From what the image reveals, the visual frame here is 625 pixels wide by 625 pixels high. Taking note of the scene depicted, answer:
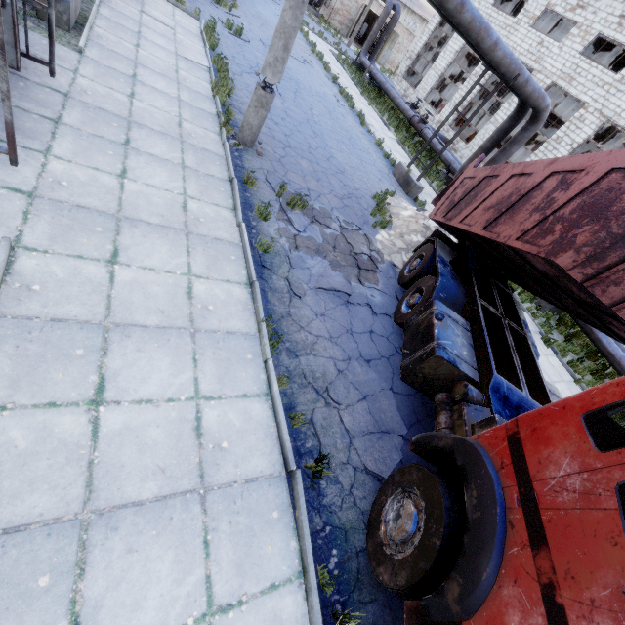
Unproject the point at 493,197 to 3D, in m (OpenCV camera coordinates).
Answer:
(3.43, -2.17, 5.92)

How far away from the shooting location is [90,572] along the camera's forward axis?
8.36 feet

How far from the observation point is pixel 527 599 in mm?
2109

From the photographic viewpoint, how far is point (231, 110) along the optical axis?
346 inches

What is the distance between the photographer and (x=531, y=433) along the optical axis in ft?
9.00

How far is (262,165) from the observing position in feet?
27.0

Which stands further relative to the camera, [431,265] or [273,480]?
[431,265]

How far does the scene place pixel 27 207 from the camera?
4113mm

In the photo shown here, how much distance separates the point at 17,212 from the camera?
13.1 feet

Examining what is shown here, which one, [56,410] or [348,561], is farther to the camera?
[348,561]

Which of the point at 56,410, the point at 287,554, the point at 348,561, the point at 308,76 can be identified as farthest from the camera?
the point at 308,76

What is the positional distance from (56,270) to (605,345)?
16781 mm

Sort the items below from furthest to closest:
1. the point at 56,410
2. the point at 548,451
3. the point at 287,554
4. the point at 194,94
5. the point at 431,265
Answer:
the point at 194,94 > the point at 431,265 > the point at 287,554 > the point at 56,410 > the point at 548,451

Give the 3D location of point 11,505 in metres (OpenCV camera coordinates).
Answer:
(-2.45, 1.57, 2.54)

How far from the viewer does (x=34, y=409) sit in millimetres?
2963

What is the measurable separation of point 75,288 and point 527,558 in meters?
5.15

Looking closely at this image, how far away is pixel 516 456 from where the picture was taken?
2740 mm

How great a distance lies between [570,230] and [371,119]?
1911cm

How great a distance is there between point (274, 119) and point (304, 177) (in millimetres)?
3186

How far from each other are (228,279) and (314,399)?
7.93 feet

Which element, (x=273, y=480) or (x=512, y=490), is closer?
(x=512, y=490)

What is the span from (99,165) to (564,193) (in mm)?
7027

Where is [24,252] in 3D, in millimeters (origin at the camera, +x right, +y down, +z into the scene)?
(-3460, -723, 3760)
